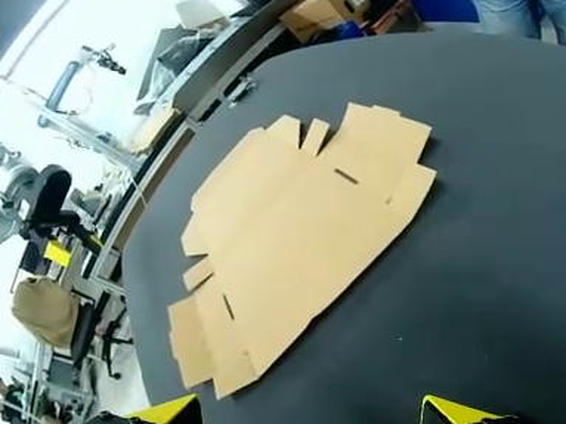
The distance from the camera to the point at (x=328, y=260) is 27.8cm.
The camera's distance to the point at (x=225, y=92) is greater than its distance to the point at (x=414, y=107) by 181.4cm.
As for the point at (x=352, y=144) and the point at (x=141, y=101), the farther away is the point at (x=141, y=101).
Between the point at (x=95, y=160) and the point at (x=544, y=384), the object deeper in the scene is the point at (x=95, y=160).
